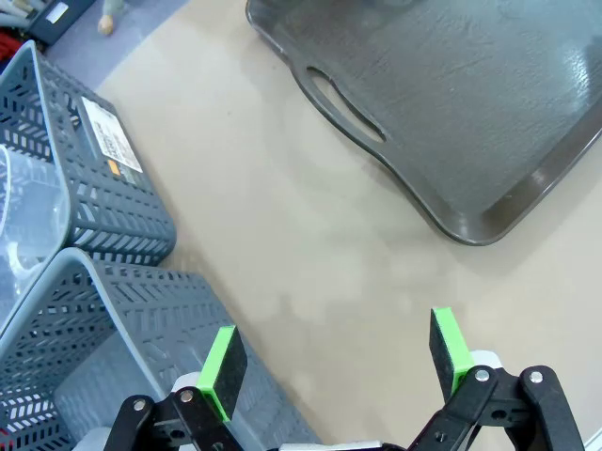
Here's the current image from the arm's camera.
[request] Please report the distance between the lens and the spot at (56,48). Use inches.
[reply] 69.2 inches from the camera.
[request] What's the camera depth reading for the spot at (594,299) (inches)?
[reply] 7.7 inches from the camera.
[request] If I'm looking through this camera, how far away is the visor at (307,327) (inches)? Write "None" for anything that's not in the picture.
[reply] None
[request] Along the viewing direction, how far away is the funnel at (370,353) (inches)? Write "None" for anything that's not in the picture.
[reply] None
